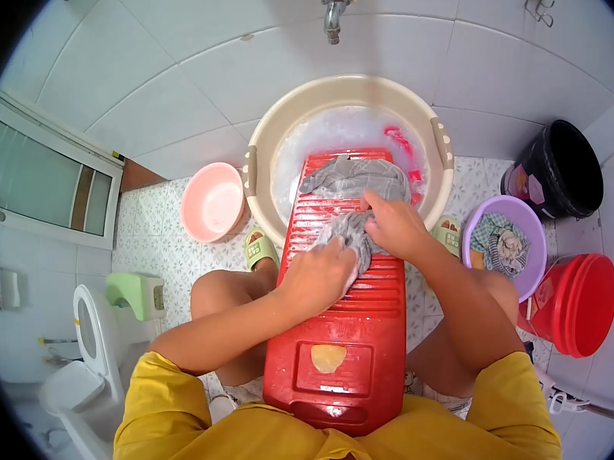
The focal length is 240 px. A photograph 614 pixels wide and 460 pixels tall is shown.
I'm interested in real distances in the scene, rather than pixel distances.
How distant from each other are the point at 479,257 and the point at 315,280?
726 mm

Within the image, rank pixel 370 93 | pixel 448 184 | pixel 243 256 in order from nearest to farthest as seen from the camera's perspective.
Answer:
1. pixel 448 184
2. pixel 370 93
3. pixel 243 256

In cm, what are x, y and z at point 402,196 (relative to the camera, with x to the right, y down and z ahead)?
(17.8, -6.3, 41.3)

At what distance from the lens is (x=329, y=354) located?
29.8cm

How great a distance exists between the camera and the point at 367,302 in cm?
31.1

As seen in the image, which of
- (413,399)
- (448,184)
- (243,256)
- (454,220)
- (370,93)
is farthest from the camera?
(243,256)

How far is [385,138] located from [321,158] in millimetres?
155

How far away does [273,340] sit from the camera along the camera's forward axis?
1.039 feet

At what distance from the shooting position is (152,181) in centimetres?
115.1

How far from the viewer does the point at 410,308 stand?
714mm

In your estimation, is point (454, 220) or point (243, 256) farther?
point (243, 256)

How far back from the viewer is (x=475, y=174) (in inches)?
29.71

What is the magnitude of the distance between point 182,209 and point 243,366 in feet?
2.514

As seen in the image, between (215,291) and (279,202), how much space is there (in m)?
0.240

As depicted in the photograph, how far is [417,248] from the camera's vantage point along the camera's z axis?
282 mm

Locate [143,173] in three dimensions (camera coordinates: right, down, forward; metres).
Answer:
(-1.012, -0.340, 1.163)

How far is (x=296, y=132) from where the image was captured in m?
0.544

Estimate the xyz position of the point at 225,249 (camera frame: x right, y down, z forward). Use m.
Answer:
(-0.341, 0.083, 0.945)

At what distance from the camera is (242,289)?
1.401 ft

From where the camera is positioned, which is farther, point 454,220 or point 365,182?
point 454,220

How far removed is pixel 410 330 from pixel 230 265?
2.414 ft

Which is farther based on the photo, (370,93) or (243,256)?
(243,256)

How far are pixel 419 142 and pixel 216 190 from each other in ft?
2.606
